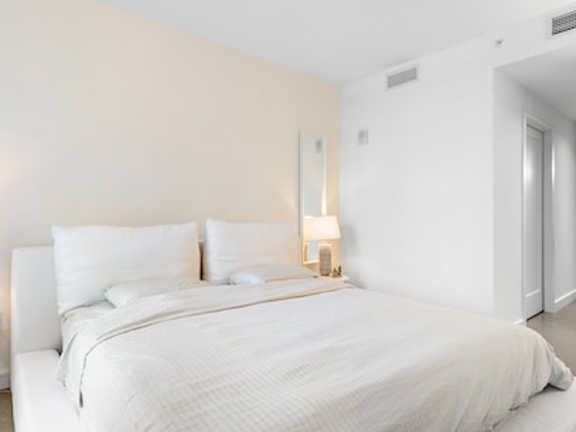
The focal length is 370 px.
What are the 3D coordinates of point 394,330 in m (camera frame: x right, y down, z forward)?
(0.47, 0.51, 1.66)

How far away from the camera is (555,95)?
4.09 m

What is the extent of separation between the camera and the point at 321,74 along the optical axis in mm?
4083

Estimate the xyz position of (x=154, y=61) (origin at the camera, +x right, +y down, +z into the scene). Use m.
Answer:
(-1.09, -1.26, 2.93)

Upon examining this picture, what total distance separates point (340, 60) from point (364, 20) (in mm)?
740

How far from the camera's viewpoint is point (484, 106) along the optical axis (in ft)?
10.9

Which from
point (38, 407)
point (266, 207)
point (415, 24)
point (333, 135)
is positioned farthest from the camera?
point (333, 135)

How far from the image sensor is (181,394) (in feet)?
3.55

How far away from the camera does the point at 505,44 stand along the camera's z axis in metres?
3.19

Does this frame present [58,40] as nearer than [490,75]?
Yes

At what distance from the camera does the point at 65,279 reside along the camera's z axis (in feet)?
7.13

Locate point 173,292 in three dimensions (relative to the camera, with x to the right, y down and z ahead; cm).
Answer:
(-67, 44, 208)

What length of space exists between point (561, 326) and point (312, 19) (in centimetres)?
391

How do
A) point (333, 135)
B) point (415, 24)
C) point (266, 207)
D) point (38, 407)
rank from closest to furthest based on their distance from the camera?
point (38, 407) → point (415, 24) → point (266, 207) → point (333, 135)

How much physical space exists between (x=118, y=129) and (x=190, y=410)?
92.2 inches

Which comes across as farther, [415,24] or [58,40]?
[415,24]

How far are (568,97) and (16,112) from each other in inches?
204

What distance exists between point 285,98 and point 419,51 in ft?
4.49

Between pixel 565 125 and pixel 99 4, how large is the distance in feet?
18.0

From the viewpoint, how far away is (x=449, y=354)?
55.6 inches

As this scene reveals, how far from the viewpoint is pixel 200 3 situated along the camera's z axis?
2.70 m

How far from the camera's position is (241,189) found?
11.5 feet
